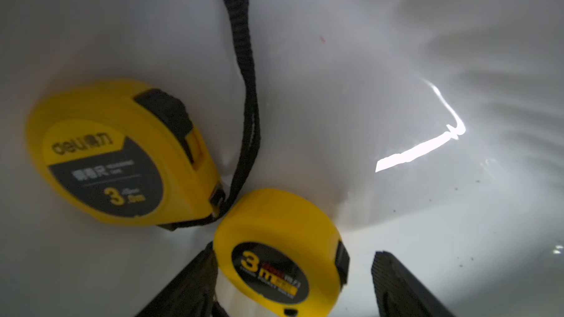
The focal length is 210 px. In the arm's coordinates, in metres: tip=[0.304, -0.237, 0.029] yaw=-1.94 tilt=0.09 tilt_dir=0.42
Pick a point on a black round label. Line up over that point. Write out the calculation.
Black round label: pixel (267, 270)
Going straight down, the gripper lands at: (296, 264)
Offset right in the image ≈ -0.011 m
Offset up in the image ≈ 0.006 m (measured in the arm's xy plane; from this camera angle, the point appears below the landing spot)
Image right, in the arm's axes = (cos(yaw), sin(yaw)) = (cos(-1.94), sin(-1.94)) = (-0.361, -0.933)
Image up, in the arm's axes = (-sin(yaw), cos(yaw)) = (0.933, -0.361)
Move = offset right × image right + offset up × image up = -0.011 × (-0.361, -0.933) + 0.006 × (0.933, -0.361) = (0.010, 0.008) m
New position = tip + move = (0.304, -0.237) + (0.010, 0.008) = (0.314, -0.229) m
Length of the move = √(0.010² + 0.008²) = 0.013 m
Lined up to begin with (within 0.02 m)? 0.013 < 0.02, so yes
